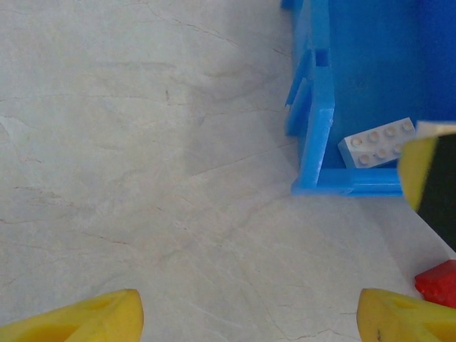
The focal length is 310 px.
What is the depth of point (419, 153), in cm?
13.6
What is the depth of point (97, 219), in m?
0.27
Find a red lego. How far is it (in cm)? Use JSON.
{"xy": [451, 285], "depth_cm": 23.6}
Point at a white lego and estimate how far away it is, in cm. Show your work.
Position in the image: (371, 148)
Edge pixels: (373, 128), (384, 163)
Apparent size = sqrt((384 - 373)^2 + (163 - 128)^2) = 37 px
Physical size ≈ 3.2 cm
Distance = focal length * physical size / apparent size = 310 * 3.2 / 37 = 26.8 cm
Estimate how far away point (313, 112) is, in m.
0.18
